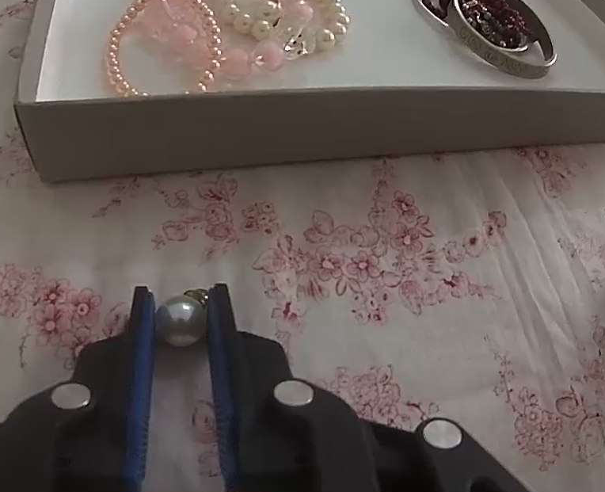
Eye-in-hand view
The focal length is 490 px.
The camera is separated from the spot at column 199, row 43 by 175 mm.
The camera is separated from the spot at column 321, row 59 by 199 mm.
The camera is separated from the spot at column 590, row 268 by 167 mm.
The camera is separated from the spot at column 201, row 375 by 122 mm.
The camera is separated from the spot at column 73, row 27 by 185 mm.
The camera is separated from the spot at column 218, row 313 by 111 mm.
